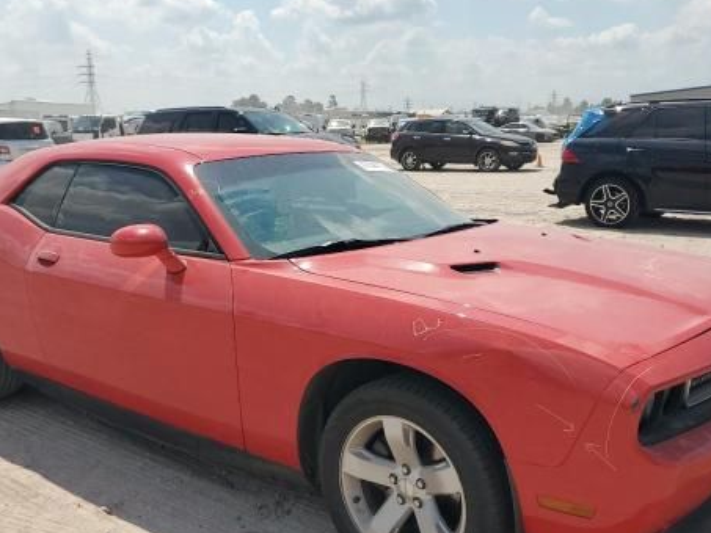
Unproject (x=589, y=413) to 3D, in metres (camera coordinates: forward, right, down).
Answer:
(2.27, 0.65, 0.41)

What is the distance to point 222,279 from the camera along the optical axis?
3.13 meters

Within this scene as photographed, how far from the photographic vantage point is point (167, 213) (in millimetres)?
3485

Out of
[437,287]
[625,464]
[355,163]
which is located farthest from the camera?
[355,163]

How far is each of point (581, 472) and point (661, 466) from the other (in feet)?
0.72

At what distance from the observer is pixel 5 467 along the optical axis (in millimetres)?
3836

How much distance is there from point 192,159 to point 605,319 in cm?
193

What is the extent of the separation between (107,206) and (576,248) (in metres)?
2.14

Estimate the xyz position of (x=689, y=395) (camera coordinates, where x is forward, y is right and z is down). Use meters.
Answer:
(2.56, 1.05, 0.41)

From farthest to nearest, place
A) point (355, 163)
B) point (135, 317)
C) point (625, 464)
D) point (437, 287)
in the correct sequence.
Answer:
point (355, 163)
point (135, 317)
point (437, 287)
point (625, 464)

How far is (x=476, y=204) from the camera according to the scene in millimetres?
13957

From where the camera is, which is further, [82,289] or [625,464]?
[82,289]

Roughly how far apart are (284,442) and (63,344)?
139 cm

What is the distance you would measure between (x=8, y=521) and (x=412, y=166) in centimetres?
2133

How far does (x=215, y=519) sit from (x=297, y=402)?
776 millimetres

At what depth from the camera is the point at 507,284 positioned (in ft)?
9.26

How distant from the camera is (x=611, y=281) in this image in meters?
2.93

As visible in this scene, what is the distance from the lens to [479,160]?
23.0m

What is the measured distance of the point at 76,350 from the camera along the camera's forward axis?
147 inches

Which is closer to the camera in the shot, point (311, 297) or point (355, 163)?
point (311, 297)

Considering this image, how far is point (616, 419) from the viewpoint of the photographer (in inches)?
88.2

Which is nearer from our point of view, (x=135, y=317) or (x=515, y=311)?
(x=515, y=311)

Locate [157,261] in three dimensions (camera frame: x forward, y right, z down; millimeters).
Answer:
(3352, -814, -22)
